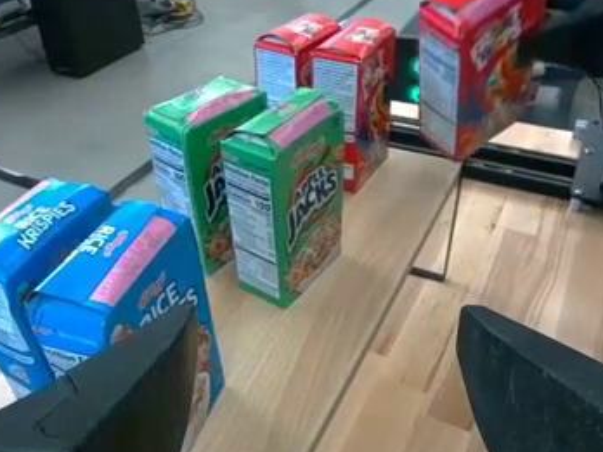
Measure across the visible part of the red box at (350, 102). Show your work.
Actual size ≈ 13.5 cm
Edge pixels: (344, 187), (356, 19)
Apparent size = √((356 - 344)² + (187 - 19)²) = 168 px
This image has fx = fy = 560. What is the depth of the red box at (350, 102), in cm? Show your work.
Distance from the camera = focal length × actual size / apparent size = 560 × 13.5 / 168 = 45.0 cm
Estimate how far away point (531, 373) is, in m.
0.080
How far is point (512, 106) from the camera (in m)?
0.409
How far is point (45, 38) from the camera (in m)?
3.378
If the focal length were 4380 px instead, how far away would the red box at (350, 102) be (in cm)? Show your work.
Distance from the camera = focal length × actual size / apparent size = 4380 × 13.5 / 168 = 352.0 cm
